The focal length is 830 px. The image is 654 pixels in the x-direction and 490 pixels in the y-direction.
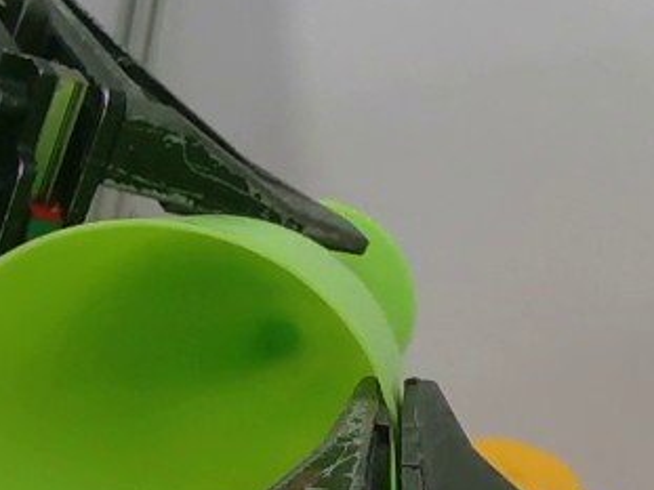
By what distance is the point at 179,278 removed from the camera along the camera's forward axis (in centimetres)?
17.1

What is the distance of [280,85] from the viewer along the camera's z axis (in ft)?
2.63

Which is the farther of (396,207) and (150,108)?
(396,207)

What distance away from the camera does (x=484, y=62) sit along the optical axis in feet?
2.28

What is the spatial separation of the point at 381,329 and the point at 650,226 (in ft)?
1.81

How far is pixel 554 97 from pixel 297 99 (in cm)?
24.8

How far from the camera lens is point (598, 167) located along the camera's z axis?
0.65m

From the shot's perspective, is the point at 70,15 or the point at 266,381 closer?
the point at 266,381

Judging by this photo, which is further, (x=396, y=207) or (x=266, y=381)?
(x=396, y=207)

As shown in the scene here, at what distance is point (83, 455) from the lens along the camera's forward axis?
0.17 metres

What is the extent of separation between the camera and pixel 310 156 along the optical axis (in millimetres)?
794

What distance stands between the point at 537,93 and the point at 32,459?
1.921ft

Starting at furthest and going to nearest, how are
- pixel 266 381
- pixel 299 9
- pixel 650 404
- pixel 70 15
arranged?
pixel 299 9 > pixel 650 404 > pixel 70 15 > pixel 266 381

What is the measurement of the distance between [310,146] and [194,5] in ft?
0.62

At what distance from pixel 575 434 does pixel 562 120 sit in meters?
0.27

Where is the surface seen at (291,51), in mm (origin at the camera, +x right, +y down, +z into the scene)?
(-31, -181, 792)

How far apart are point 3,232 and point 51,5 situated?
8.2 centimetres

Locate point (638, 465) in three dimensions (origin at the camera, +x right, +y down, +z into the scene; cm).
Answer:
(26.2, 18.6, 66.1)

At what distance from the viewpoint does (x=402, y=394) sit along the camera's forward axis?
13.6 centimetres

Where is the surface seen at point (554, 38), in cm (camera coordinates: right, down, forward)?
(18.5, -16.7, 66.0)

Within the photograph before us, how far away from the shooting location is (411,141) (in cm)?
73.7

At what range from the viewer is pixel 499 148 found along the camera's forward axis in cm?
69.5

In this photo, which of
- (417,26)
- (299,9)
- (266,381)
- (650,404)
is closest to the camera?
(266,381)
